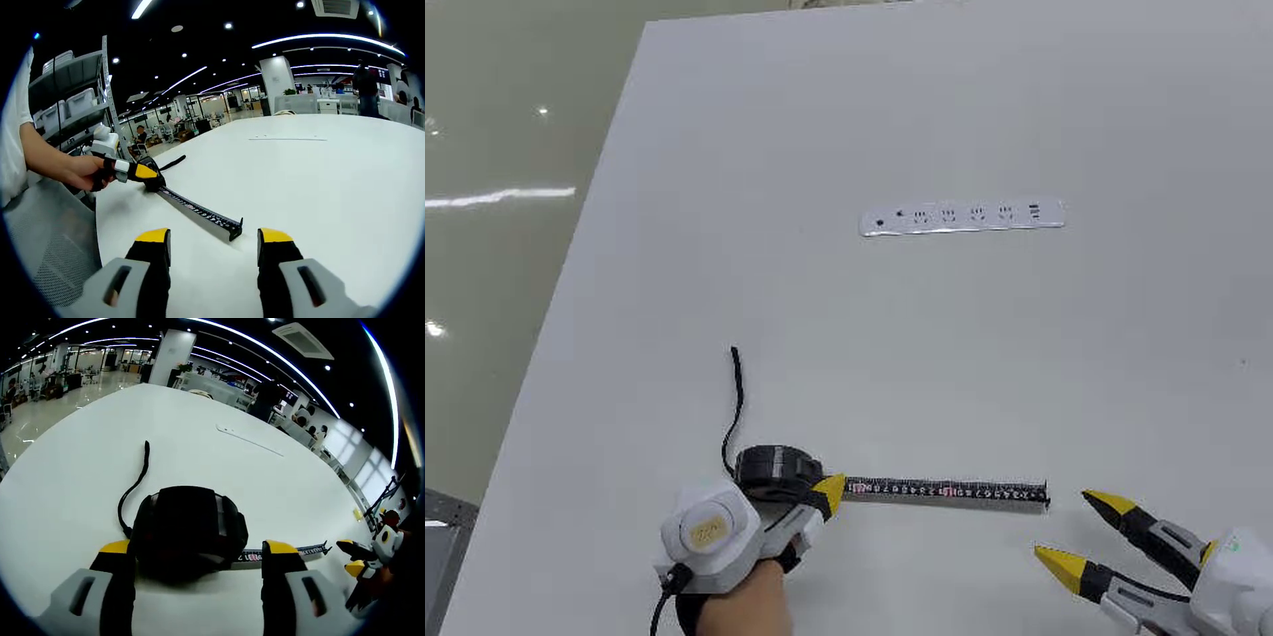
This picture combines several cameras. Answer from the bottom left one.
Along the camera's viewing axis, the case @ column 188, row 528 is 71mm out.
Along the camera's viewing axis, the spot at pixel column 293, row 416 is 2432mm out.
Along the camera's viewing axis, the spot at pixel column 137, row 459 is 200mm out.
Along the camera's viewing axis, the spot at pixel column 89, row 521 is 104mm out.
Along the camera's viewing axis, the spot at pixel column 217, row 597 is 103mm out.
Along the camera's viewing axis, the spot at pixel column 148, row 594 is 84mm out.
